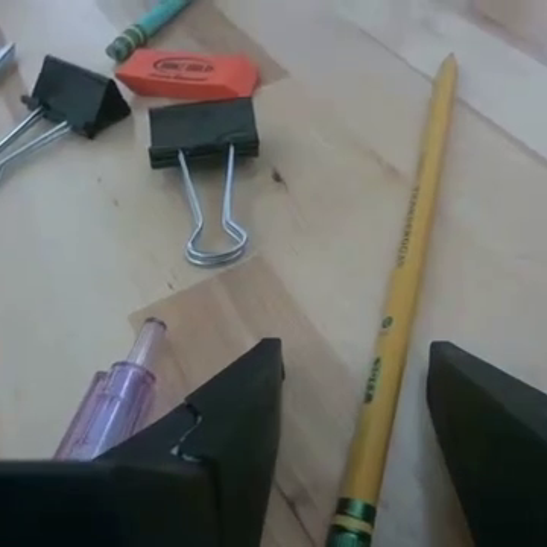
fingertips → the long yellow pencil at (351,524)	3.4 cm
